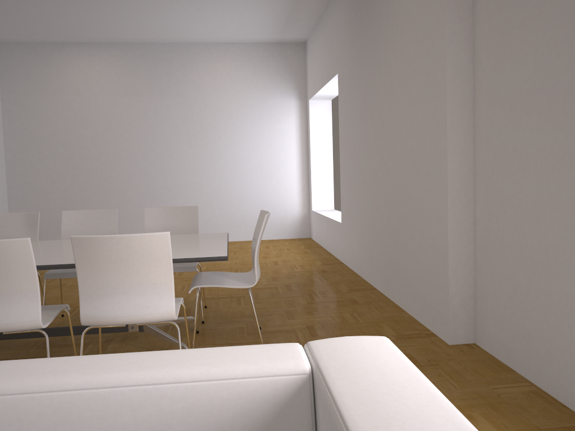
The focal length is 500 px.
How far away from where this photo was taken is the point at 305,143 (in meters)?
8.97

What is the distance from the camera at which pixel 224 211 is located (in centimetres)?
888

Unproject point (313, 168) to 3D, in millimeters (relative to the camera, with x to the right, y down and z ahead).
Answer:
(461, -644, 8792)

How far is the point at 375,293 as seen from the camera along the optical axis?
4.83 meters

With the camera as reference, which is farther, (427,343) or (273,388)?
(427,343)

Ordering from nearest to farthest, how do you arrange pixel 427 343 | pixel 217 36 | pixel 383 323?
pixel 427 343, pixel 383 323, pixel 217 36

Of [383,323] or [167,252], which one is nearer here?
[167,252]

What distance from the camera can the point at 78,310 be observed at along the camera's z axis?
455 centimetres

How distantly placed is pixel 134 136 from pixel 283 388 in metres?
8.32

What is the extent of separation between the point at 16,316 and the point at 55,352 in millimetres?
1155

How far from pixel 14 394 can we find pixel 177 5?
6.70 m

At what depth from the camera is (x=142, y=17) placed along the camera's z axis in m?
7.17

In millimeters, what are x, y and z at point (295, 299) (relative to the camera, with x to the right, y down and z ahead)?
(77, 895, 4696)

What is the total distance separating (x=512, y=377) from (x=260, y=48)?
725 centimetres

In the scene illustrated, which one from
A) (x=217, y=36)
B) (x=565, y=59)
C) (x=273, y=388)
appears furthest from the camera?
(x=217, y=36)

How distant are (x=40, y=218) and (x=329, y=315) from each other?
637cm

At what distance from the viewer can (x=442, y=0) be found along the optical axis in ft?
10.7

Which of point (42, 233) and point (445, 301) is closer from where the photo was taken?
point (445, 301)

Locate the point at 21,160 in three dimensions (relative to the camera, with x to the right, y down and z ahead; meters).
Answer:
(-4.51, -0.75, 8.43)

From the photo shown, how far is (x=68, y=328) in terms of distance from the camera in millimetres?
3424

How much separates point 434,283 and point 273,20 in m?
5.32

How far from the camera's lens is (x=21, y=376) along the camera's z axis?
88 centimetres

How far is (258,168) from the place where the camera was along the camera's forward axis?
890 cm
